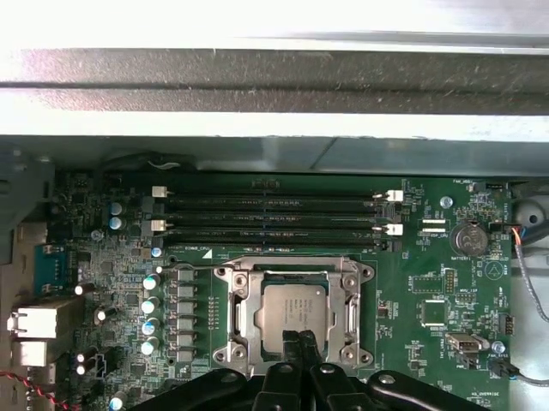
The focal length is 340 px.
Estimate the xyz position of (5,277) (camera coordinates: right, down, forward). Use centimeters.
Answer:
(-15.1, 3.8, 18.7)

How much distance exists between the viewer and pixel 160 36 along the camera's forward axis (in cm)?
24.4

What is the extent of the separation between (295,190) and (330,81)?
0.494ft

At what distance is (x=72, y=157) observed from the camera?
0.576 ft

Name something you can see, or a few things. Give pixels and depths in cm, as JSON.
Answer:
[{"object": "cpu cover", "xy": [292, 268], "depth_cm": 21.8}, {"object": "coin battery", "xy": [469, 239], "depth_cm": 21.6}]

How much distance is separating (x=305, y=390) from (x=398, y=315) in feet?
0.440

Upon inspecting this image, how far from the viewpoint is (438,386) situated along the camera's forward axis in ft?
0.723

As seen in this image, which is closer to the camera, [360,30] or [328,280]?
[328,280]

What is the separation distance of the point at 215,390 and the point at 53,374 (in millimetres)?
166

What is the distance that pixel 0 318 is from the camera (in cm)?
18.4

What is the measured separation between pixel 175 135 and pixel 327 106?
0.109ft

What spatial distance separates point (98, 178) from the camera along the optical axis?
0.216m

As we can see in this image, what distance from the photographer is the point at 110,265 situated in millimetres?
220

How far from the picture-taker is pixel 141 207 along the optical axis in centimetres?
22.1

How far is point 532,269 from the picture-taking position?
238 mm

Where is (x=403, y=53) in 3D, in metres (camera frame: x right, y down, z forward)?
(0.027, -0.033, 0.071)

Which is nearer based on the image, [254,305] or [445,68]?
[445,68]

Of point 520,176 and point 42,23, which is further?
point 42,23
